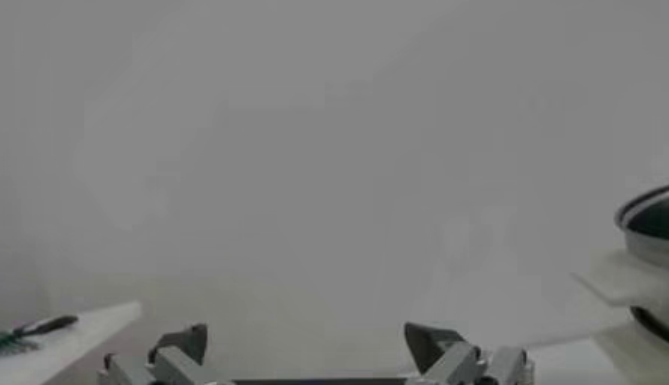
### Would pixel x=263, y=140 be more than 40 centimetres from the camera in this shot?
yes

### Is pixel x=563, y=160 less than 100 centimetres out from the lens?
yes

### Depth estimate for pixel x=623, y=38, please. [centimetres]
~66.2 centimetres

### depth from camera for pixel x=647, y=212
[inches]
~17.3 inches

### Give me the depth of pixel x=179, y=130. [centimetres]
~72.0 centimetres

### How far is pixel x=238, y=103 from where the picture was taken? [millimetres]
~710 millimetres

